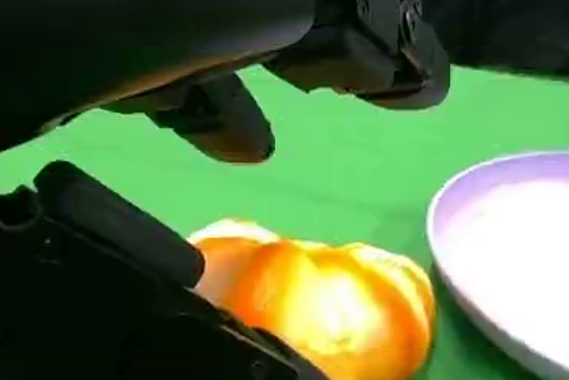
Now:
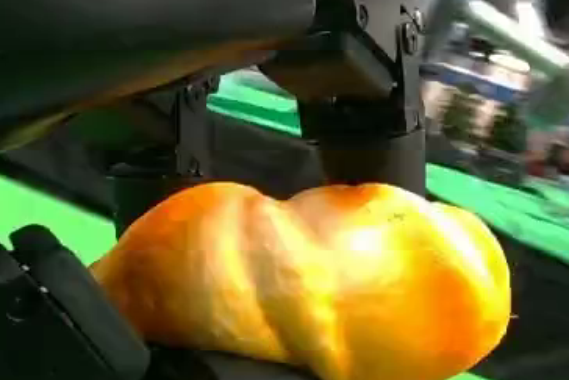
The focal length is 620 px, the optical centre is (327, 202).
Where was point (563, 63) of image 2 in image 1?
out of view
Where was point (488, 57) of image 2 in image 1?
out of view
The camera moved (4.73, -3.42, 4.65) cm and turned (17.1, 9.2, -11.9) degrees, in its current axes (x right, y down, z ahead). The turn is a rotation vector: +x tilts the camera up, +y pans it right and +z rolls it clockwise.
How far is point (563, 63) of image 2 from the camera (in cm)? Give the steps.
Match in image 1: out of view, so can't triangulate
Estimated depth ≈ 154.2 cm
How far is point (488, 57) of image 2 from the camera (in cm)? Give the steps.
Match in image 1: out of view, so can't triangulate
Estimated depth ≈ 491.1 cm
